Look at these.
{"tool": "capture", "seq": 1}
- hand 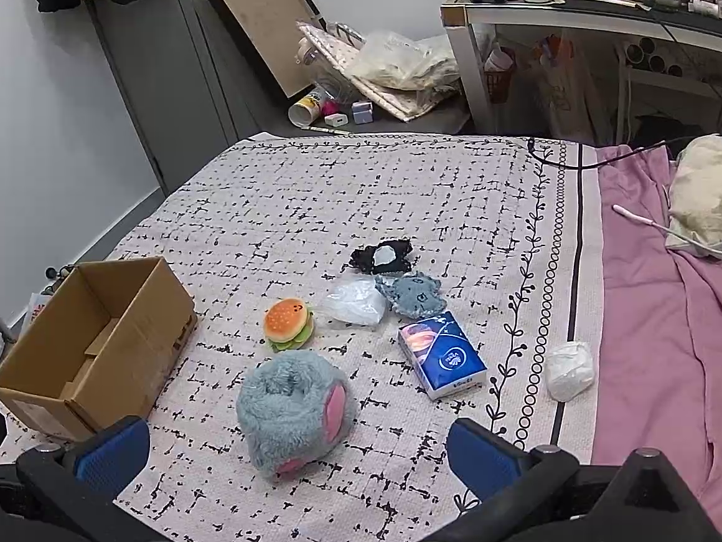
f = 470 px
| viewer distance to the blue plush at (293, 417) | 13 inches |
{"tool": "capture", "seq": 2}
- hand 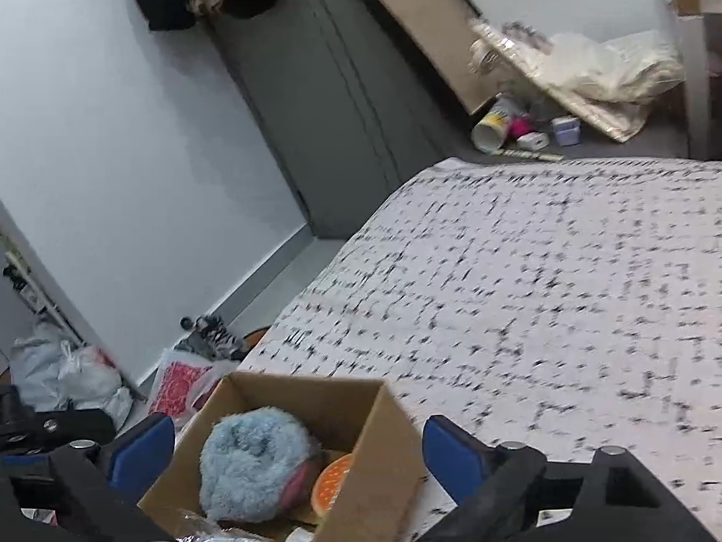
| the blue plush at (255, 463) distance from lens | 13 inches |
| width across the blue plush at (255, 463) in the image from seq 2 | 4 inches |
